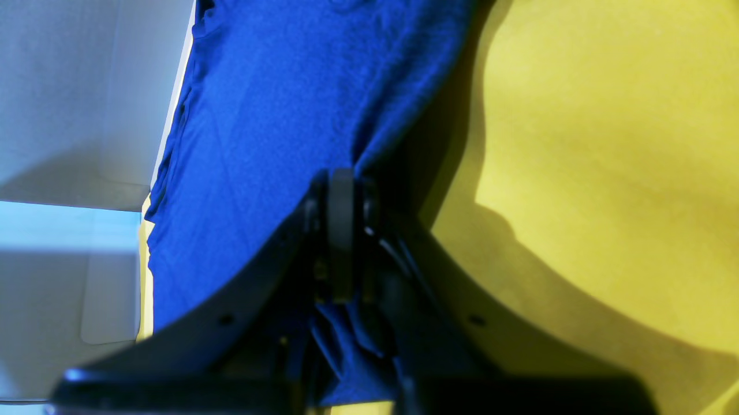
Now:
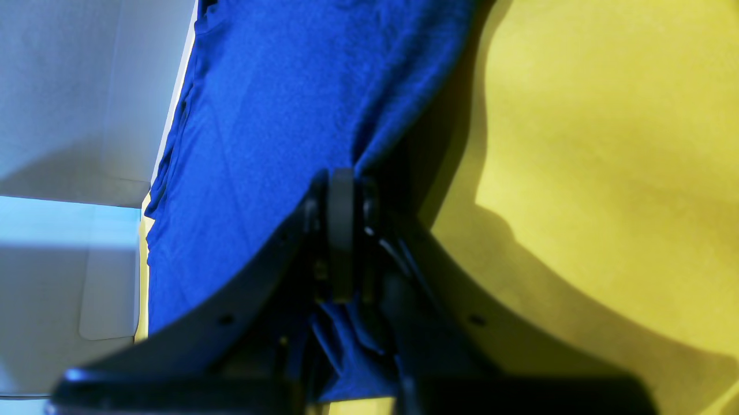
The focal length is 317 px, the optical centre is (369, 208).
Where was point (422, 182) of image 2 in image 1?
[420, 188]
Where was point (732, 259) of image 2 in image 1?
[732, 267]
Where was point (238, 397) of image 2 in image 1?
on the gripper
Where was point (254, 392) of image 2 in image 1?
on the gripper
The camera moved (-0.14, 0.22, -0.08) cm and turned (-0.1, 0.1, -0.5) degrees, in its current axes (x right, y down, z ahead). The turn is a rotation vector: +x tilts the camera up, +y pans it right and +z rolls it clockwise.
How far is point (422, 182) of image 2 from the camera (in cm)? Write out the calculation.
In image 1: (420, 188)
Lens distortion: small
With the camera's turn undone = (420, 188) rotated by (0.1, -0.1, 0.5) degrees = (420, 188)
Disparity in y = 188 - 182 = 6 px, too small to triangulate
Estimated depth ≈ 12.4 cm
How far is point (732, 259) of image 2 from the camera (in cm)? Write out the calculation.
In image 1: (732, 267)
Lens distortion: too large to triangulate
Estimated depth ≈ 7.2 cm
